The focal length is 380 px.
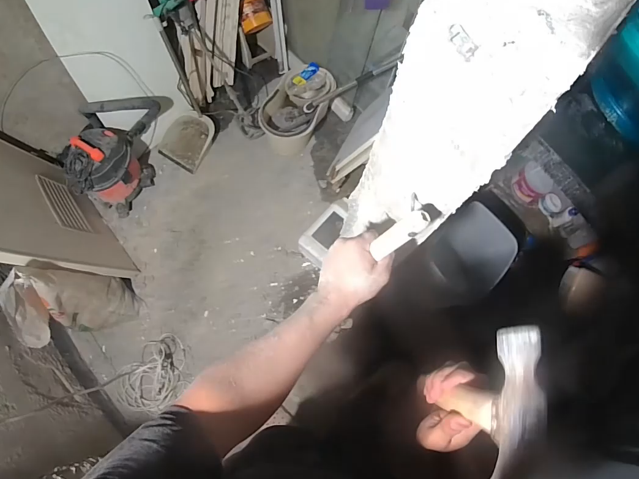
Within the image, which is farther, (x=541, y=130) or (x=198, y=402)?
(x=541, y=130)

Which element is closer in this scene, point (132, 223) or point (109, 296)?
point (109, 296)

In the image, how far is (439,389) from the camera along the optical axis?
35.8 centimetres

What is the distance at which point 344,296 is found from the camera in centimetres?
46.9

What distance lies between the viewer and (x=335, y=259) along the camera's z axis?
48.7cm

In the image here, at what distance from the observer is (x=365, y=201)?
0.586m

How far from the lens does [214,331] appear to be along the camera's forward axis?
1.487 m

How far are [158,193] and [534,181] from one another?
1.659 meters

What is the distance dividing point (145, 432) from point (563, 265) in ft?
5.156

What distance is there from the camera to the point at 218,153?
176.4 centimetres

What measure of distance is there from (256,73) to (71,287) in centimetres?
145.8

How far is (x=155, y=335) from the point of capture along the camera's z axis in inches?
58.02

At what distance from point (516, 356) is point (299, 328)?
0.281m

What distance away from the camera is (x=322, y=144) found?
179.0 cm

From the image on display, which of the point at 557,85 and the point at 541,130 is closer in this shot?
the point at 557,85

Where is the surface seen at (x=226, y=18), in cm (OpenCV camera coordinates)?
(-44.1, -104.8, 152.8)

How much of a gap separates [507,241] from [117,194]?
162.4 cm

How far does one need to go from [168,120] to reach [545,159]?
1727 mm

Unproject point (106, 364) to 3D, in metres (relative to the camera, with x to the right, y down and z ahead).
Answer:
(-0.968, 0.581, 1.452)

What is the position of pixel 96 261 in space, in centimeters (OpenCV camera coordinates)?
(-92.5, 9.7, 137.0)

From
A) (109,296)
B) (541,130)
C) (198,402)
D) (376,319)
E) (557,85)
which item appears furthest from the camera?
(376,319)

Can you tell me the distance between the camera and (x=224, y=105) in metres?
1.838

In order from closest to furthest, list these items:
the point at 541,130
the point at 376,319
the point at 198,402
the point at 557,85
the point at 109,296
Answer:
the point at 557,85, the point at 198,402, the point at 541,130, the point at 109,296, the point at 376,319
